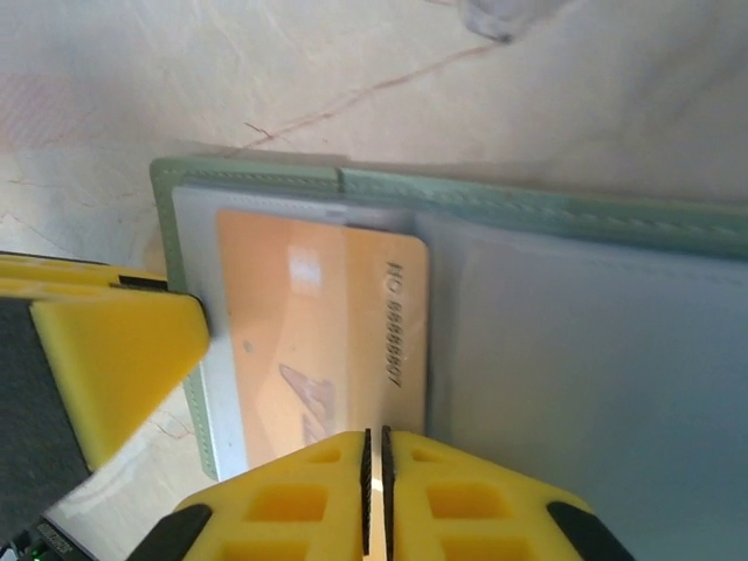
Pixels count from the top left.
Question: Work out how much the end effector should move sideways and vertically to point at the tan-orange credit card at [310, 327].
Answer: 1.4 cm to the left / 1.8 cm up.

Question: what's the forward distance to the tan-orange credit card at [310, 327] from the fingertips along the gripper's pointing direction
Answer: 1.9 cm.

